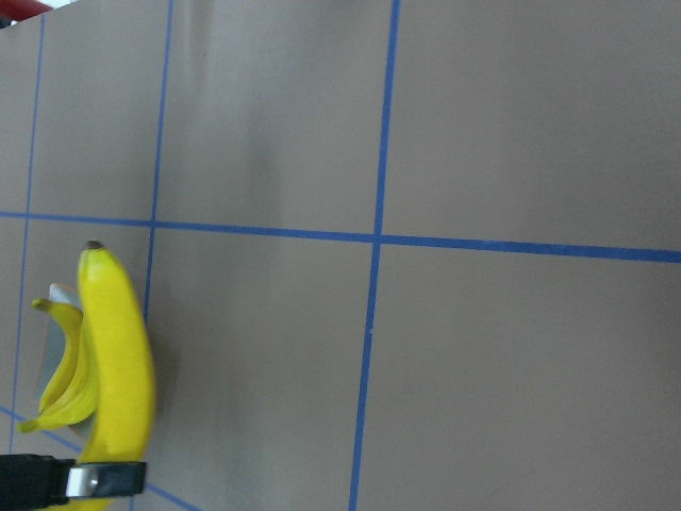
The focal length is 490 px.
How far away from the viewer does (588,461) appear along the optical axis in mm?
396

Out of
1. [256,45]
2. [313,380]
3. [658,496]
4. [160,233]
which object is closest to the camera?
[658,496]

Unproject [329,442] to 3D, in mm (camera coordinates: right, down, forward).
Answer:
(-12, 203, 529)

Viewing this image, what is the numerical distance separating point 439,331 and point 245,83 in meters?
0.386

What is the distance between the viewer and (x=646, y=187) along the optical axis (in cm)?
38.0

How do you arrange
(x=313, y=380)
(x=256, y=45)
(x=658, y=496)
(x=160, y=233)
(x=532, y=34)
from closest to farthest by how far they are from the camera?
(x=658, y=496)
(x=532, y=34)
(x=313, y=380)
(x=256, y=45)
(x=160, y=233)

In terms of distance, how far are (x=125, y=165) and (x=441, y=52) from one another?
0.502 meters

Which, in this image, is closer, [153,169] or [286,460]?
[286,460]

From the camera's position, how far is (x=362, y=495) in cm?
50.5

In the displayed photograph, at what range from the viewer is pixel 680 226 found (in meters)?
0.366

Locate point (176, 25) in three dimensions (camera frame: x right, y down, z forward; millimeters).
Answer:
(-231, -322, 689)

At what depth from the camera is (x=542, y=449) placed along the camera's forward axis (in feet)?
1.364

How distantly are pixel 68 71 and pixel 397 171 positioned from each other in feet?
2.139

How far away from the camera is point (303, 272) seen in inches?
21.88

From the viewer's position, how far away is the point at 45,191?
0.851 m

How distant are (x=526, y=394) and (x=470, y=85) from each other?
283 millimetres

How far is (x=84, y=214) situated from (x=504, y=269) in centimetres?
66.3

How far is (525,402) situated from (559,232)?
0.490 feet

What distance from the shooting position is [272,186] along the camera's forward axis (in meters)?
0.583

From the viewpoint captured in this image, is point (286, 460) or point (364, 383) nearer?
point (364, 383)

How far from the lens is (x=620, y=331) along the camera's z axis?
38.6cm

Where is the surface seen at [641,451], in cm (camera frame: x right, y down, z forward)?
(23.2, 15.3, 37.7)

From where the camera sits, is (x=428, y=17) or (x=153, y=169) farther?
(x=153, y=169)
